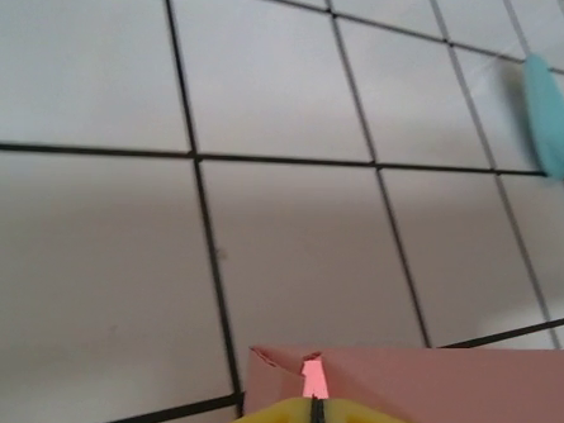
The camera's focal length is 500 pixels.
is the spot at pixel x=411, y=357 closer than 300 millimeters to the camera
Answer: yes
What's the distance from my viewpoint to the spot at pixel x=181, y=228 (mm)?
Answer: 200 millimeters
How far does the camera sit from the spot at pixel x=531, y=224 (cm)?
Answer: 31.2 centimeters
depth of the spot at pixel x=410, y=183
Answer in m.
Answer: 0.272 meters
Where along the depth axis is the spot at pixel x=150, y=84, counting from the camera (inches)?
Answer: 8.7 inches
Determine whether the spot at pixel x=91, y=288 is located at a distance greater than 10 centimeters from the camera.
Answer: yes
